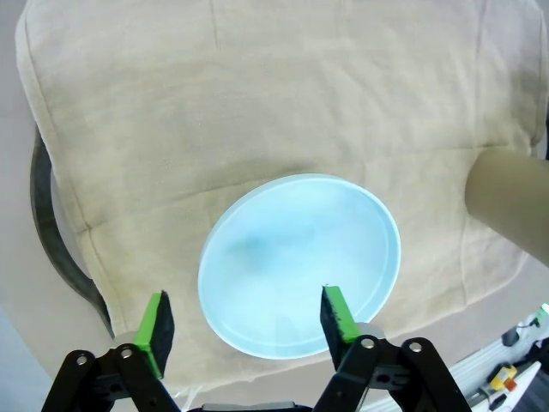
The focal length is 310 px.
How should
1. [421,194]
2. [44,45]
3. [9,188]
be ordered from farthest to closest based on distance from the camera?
[421,194] > [9,188] > [44,45]

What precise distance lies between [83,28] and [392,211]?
235 millimetres

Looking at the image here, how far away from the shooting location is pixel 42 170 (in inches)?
5.62

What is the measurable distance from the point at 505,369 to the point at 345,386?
1.035m

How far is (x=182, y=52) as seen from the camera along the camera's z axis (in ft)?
0.493

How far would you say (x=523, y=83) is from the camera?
0.191m

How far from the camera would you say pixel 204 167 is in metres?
0.178

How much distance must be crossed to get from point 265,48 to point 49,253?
173 mm

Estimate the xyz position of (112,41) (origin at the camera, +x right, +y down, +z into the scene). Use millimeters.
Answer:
(-84, -93, 137)

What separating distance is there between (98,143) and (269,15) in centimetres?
12.2

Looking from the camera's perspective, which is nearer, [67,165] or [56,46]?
[56,46]

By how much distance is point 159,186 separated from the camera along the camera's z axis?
0.581 feet

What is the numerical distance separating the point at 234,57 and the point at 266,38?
2.2 centimetres

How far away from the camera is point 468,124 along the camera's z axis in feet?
0.664

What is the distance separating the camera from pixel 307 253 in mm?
188

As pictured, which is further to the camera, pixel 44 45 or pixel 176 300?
pixel 176 300

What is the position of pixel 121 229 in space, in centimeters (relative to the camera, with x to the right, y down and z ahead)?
(-9.3, 1.1, 18.2)

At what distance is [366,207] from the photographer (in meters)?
0.159

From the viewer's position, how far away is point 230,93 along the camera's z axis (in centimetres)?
16.6

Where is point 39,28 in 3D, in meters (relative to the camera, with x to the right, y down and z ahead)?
(-0.129, -0.103, 0.118)

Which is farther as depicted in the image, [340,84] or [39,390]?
[39,390]

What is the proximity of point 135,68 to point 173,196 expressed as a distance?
0.079m

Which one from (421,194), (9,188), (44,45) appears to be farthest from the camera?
(421,194)
